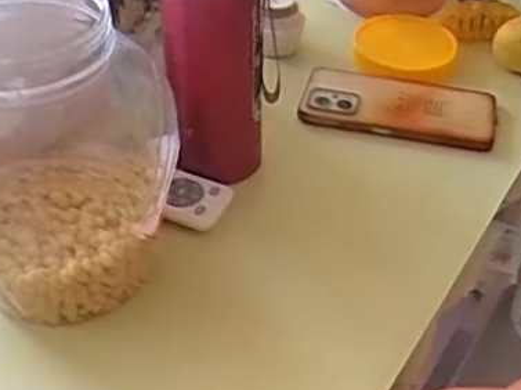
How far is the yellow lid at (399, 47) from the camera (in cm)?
71.1
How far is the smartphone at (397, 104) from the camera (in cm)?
65.3
